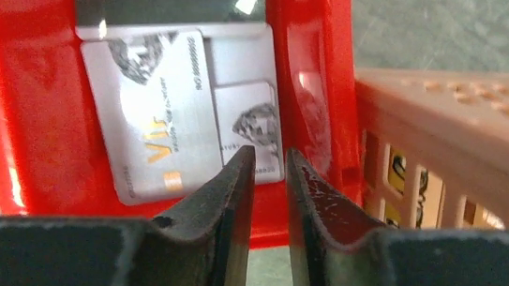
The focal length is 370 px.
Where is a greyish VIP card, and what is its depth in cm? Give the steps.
Location: (149, 79)
Edge pixels: (140, 35), (168, 197)
Size in pixels = √((168 - 140)² + (197 - 35)²) = 164 px
True size ≈ 8.4 cm
Depth = focal length · true size / size in pixels = 370 · 8.4 / 164 = 19.0 cm
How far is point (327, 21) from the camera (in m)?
0.12
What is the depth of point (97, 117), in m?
0.18
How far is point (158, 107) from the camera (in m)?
0.18
